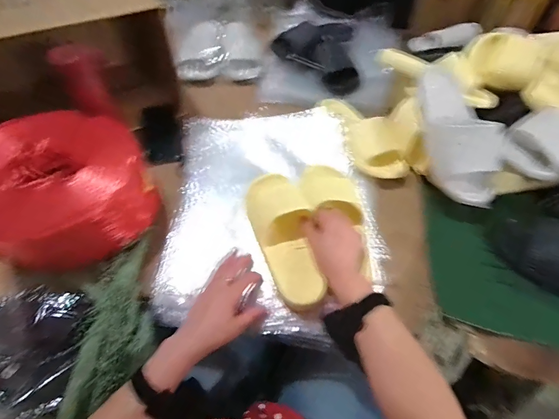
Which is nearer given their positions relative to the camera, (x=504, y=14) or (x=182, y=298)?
(x=182, y=298)

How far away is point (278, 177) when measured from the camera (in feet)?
1.84

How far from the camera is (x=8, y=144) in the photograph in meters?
0.56

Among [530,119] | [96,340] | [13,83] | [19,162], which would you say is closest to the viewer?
[96,340]

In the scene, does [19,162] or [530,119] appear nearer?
[19,162]

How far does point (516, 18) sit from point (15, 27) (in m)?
2.43

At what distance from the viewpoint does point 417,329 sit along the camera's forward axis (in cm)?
49.1

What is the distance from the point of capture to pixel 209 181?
1.995 ft

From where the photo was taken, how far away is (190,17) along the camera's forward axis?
1.11m

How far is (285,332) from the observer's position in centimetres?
49.5

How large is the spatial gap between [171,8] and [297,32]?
49.9 centimetres

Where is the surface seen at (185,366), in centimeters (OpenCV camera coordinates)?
(-12.3, 20.5, 42.0)

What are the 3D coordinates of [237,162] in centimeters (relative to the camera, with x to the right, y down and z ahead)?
(-8.5, -9.6, 65.9)

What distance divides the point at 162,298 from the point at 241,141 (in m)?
0.34

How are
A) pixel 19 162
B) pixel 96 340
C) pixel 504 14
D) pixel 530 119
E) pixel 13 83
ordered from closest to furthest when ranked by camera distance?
pixel 96 340, pixel 19 162, pixel 530 119, pixel 13 83, pixel 504 14

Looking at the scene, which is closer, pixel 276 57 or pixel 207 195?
pixel 207 195

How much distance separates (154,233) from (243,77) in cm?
50.6

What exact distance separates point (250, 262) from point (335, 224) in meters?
0.15

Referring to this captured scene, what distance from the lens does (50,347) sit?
0.47 meters

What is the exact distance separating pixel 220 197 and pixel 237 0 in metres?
0.66

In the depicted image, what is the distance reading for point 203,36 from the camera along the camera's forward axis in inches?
33.83

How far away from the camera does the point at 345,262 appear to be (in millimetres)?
506

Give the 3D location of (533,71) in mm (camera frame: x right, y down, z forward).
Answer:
(503, -273, 637)
